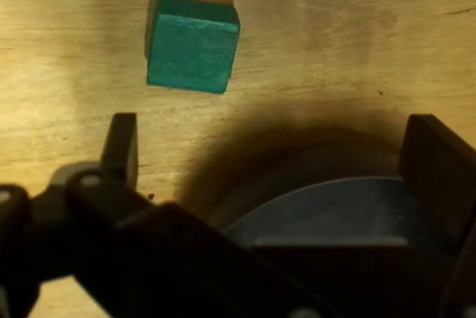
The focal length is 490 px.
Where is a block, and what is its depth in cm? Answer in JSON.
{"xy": [193, 49], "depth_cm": 21.3}
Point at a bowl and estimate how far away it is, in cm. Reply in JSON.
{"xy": [329, 210], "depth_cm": 27.8}
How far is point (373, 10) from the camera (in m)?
0.242
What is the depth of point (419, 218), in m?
0.270
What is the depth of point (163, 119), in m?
0.272
